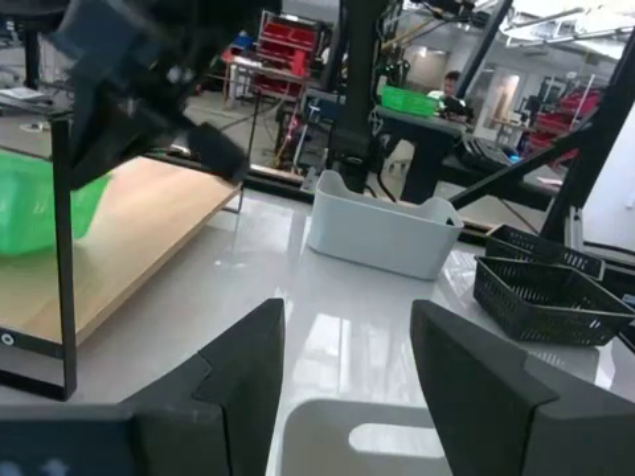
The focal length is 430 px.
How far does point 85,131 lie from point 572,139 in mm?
669

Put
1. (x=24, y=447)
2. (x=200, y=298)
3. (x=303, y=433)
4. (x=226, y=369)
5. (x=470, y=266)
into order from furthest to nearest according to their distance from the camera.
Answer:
(x=470, y=266), (x=200, y=298), (x=303, y=433), (x=226, y=369), (x=24, y=447)

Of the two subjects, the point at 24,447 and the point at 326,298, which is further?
the point at 326,298

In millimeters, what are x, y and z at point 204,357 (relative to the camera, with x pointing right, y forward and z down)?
(-19, 72, 20)

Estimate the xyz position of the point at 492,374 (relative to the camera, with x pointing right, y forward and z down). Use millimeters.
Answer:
(28, 68, 22)

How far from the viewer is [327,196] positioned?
54.2 cm

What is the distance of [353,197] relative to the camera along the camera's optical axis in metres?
0.61

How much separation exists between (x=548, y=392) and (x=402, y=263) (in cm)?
51.1

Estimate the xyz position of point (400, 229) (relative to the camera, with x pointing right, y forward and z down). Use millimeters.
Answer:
(105, 548, -11)

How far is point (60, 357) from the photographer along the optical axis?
26.7cm

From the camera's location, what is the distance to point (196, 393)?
0.198 ft

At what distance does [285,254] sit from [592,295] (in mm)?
395

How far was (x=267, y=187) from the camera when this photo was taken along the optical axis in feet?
2.28

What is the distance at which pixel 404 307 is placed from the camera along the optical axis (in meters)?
0.50

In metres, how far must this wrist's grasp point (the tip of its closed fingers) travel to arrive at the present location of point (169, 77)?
0.23

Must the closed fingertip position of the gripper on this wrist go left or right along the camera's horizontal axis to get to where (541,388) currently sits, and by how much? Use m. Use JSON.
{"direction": "right", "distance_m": 0.024}

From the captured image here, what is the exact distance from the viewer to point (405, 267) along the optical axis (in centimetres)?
56.8

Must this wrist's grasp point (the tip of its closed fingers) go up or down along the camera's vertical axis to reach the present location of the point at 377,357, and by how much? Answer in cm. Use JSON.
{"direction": "down", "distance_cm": 9.4}

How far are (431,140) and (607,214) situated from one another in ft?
9.03

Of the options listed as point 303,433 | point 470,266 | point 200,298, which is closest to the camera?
point 303,433

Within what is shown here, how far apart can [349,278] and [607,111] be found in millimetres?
449

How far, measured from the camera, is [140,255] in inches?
14.62

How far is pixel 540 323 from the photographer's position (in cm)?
47.9

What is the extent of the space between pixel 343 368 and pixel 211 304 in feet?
0.45

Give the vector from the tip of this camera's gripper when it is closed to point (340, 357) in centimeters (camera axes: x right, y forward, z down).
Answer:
(1.3, 28.6, 9.0)

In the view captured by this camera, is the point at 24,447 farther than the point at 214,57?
No

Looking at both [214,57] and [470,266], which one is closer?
[214,57]
